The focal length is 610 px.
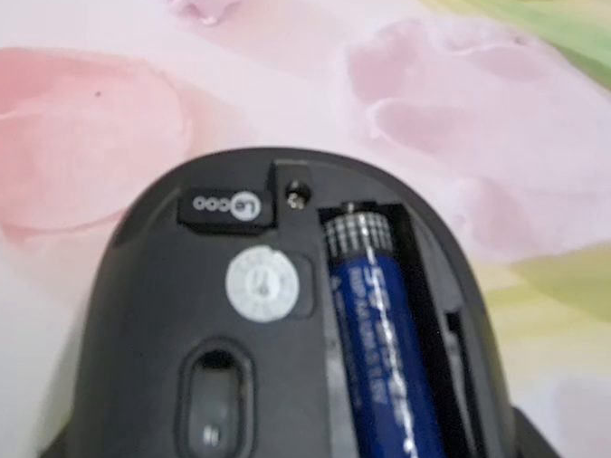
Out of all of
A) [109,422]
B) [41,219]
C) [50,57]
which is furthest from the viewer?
[50,57]

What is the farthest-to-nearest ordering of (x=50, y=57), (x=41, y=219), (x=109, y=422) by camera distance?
1. (x=50, y=57)
2. (x=41, y=219)
3. (x=109, y=422)

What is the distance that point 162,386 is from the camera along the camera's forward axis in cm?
7.6

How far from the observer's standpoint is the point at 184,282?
82 millimetres

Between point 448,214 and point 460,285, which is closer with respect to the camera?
point 460,285

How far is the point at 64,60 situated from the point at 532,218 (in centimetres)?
11.9

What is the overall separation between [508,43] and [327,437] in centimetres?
12.0

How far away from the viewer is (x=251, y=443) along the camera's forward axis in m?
0.074

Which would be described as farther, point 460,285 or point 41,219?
point 41,219

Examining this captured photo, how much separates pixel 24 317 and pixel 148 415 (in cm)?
5.5

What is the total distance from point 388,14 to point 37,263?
4.20 inches

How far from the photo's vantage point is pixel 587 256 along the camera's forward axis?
128mm

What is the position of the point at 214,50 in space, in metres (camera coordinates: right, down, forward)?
(-0.024, -0.045, 0.155)

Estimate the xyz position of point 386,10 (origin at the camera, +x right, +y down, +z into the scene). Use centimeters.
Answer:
(2.3, -5.8, 16.5)

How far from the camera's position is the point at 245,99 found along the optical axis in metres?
0.146

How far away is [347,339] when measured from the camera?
8.2cm

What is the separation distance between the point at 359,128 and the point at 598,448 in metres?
0.073

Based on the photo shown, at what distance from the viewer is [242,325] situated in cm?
7.9

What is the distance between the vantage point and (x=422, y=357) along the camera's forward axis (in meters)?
0.084

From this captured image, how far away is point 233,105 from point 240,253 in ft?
0.228

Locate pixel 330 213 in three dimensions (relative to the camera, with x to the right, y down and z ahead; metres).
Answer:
(0.004, -0.003, 0.091)

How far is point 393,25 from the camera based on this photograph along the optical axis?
161 mm
